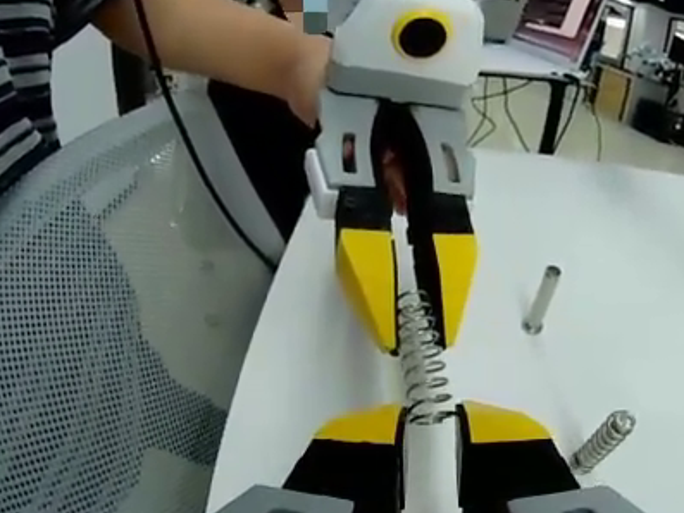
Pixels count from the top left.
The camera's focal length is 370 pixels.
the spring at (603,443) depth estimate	13.6 cm
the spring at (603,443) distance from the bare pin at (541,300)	11.8 cm
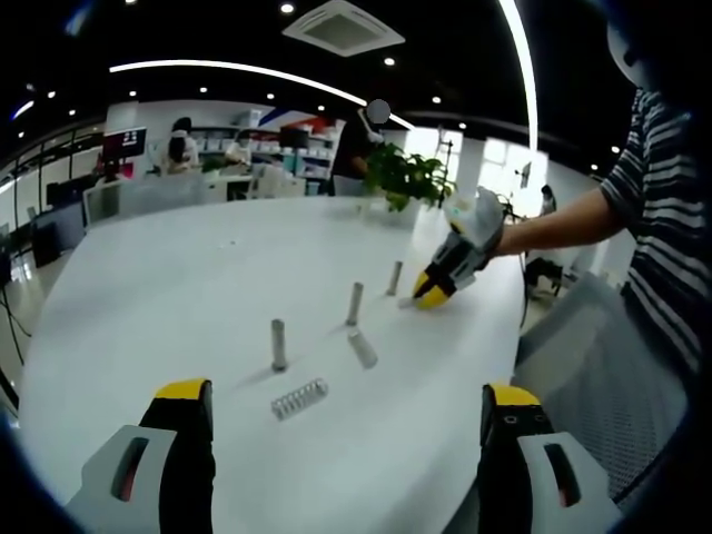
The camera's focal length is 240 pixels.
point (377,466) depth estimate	13.6 cm
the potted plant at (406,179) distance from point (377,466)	87.8 cm
